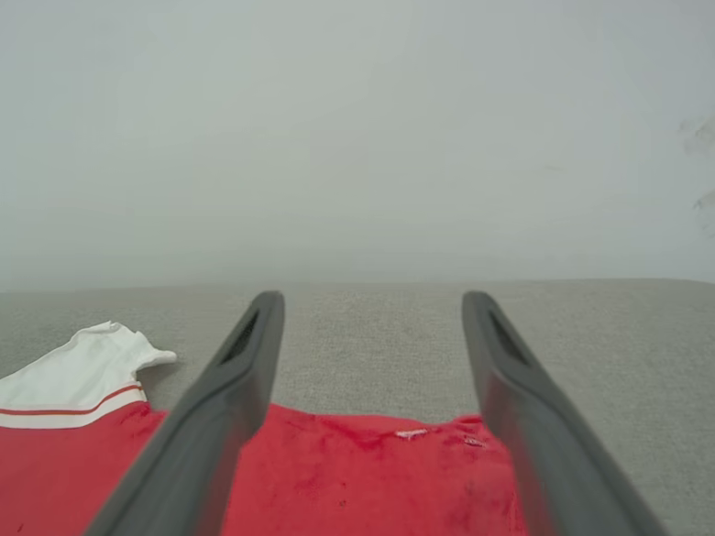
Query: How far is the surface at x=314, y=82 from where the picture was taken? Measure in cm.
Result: 55.2 centimetres
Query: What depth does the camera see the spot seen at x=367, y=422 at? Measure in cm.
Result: 28.6 centimetres
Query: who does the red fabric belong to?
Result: can't tell from the photo
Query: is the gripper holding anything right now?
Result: no, its two fingers are open with nothing gripped between them.
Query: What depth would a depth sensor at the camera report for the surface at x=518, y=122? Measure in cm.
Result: 53.8 centimetres
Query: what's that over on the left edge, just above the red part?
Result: it's a piece of white fabric with a thin red stripe near its lower edge.
